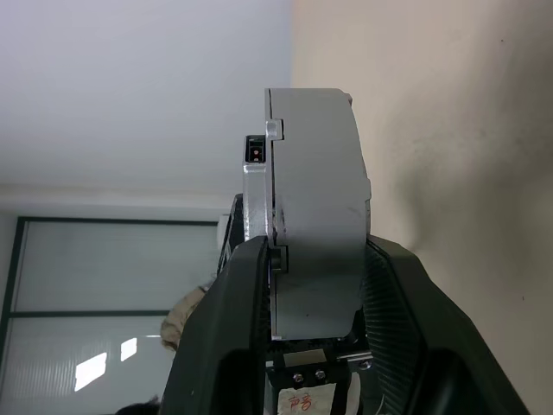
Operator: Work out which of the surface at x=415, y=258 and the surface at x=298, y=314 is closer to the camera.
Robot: That's the surface at x=415, y=258.
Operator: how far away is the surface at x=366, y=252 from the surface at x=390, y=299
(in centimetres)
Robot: They're about 1.6 cm apart.
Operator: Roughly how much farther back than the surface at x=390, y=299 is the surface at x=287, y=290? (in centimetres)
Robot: About 2.1 cm further away.
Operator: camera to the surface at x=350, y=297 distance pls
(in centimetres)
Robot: 9.6 cm or so.
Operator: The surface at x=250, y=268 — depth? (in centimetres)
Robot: 7.4 cm or so.
